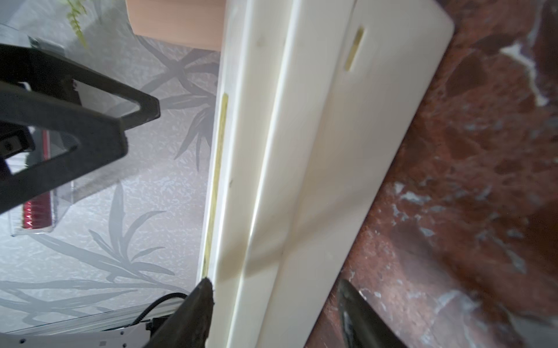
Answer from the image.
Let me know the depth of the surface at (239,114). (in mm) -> ~74 millimeters.
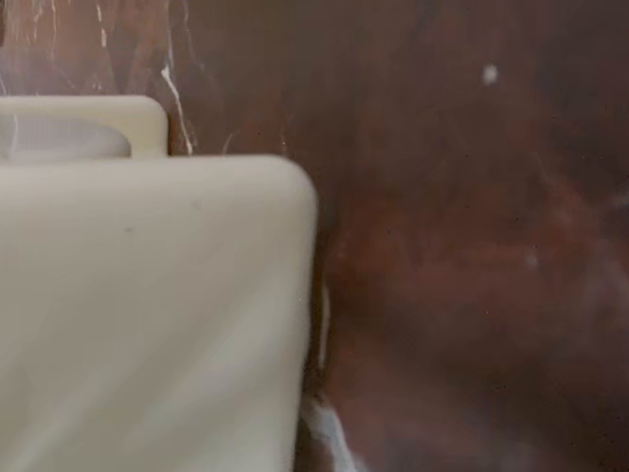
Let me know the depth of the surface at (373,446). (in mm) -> ~106 millimeters.
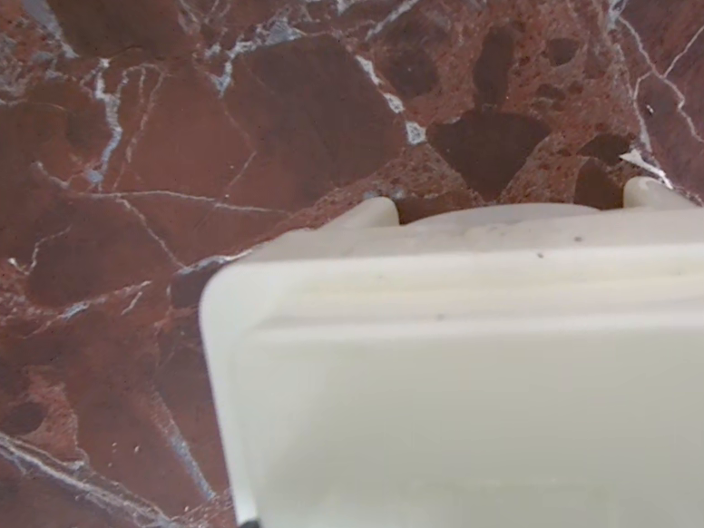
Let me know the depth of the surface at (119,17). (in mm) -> ~188 millimeters.
